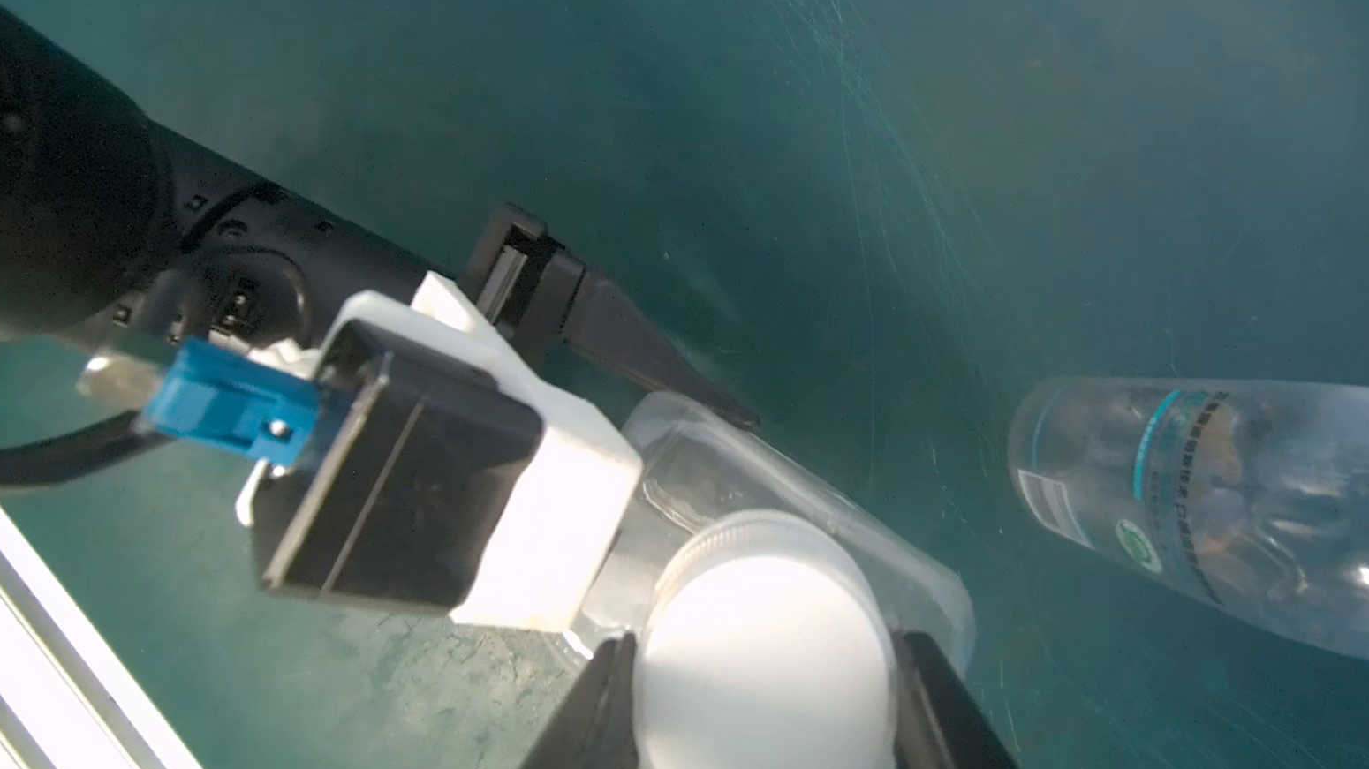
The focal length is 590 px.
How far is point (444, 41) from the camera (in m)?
0.267
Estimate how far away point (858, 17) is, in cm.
28.0
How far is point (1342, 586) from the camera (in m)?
0.137
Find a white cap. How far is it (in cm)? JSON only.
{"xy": [762, 659], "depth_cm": 8.5}
